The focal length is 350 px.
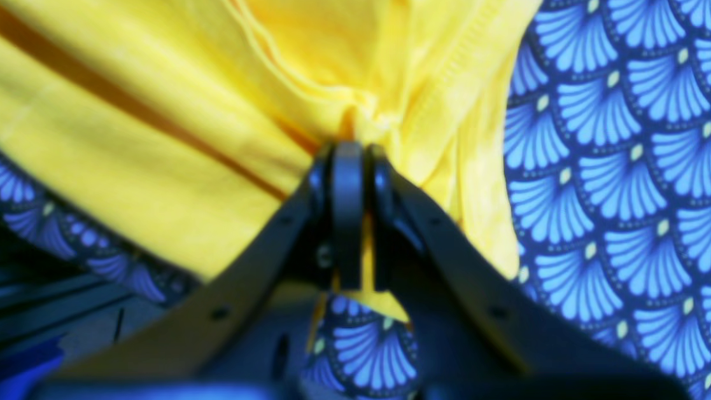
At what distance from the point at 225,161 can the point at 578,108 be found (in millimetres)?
128

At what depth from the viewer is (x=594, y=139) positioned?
0.417 feet

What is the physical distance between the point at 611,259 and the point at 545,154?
0.150 feet

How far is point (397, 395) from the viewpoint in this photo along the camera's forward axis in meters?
0.129

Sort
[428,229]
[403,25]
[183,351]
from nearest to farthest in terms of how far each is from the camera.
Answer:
[183,351] < [428,229] < [403,25]

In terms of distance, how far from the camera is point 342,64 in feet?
0.368

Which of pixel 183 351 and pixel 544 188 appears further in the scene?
pixel 544 188

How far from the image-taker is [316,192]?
0.093 meters

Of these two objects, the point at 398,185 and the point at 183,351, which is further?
the point at 398,185

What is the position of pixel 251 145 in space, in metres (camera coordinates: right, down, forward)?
(-0.033, -0.017, 0.109)

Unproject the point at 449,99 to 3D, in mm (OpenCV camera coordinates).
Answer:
(32, -34, 118)

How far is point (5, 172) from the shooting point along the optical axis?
0.141 metres

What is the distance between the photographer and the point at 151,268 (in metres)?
0.135

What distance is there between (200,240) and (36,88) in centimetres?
7.2

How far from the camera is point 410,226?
0.273 ft

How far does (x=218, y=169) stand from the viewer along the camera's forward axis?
11.6 centimetres

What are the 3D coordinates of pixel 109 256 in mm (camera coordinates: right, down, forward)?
(-95, 22, 136)

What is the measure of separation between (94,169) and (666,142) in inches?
7.94

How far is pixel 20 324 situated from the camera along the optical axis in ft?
0.874

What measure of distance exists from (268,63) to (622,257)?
0.465 feet

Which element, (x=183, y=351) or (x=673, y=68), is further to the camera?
(x=673, y=68)

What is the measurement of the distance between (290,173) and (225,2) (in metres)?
0.054

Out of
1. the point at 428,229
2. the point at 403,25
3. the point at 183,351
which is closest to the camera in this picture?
the point at 183,351
